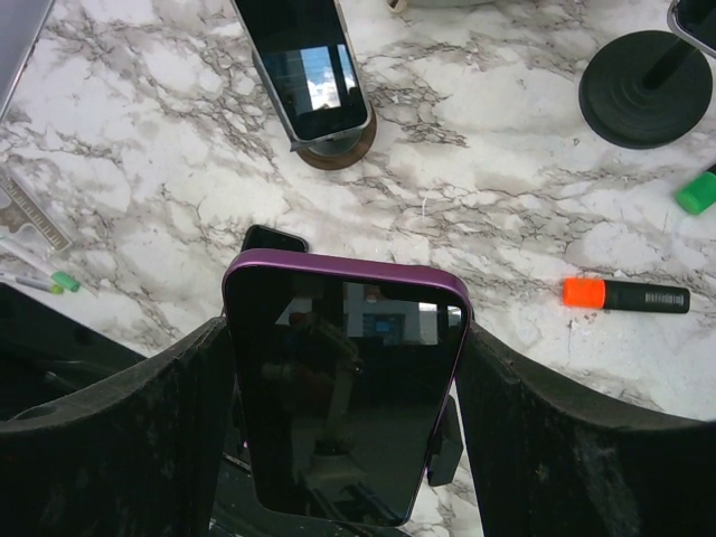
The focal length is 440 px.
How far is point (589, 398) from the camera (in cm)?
7.9
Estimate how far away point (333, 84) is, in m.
0.368
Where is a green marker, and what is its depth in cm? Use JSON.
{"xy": [697, 196], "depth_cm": 38.8}
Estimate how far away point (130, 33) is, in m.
0.525
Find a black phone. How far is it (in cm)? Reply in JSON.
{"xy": [299, 39], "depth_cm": 34.1}
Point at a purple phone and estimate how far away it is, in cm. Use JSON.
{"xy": [347, 344], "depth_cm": 13.3}
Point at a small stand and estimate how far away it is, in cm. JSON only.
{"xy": [647, 84], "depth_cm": 39.6}
